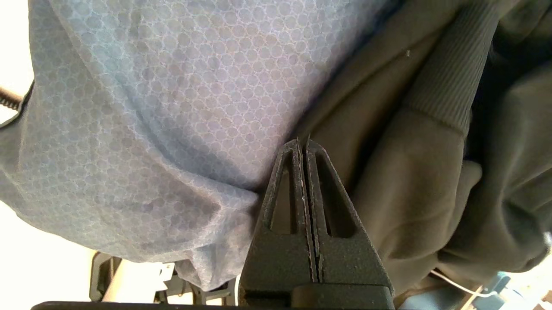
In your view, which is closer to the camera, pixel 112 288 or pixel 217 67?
pixel 217 67

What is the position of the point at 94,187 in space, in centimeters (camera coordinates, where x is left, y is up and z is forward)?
(11.9, -1.9, 18.1)

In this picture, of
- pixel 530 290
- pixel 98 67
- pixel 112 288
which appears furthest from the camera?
pixel 530 290

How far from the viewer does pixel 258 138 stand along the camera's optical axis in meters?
0.193

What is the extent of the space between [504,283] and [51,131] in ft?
5.093

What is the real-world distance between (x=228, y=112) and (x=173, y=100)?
0.034 meters

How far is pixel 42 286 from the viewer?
0.632m

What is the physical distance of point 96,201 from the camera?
18.5 centimetres

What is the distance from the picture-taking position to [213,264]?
0.810 feet

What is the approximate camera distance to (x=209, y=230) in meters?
0.190

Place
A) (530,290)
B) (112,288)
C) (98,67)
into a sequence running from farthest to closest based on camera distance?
(530,290) → (112,288) → (98,67)

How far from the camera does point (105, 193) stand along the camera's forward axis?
0.182 meters

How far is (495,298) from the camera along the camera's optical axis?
1.169 meters

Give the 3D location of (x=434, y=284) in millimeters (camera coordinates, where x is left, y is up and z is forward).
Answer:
(-803, -647, 1401)

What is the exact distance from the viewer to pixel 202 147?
0.183 m

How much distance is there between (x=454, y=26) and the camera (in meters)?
0.159

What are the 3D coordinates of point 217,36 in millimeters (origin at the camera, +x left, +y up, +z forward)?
(33, 69, 158)

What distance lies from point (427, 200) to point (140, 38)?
18.8 cm

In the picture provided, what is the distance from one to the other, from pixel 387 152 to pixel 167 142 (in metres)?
0.135

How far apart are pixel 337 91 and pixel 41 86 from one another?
182 millimetres

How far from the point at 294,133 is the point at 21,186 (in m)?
0.195

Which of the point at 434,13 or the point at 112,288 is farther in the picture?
the point at 112,288

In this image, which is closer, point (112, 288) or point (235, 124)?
point (235, 124)
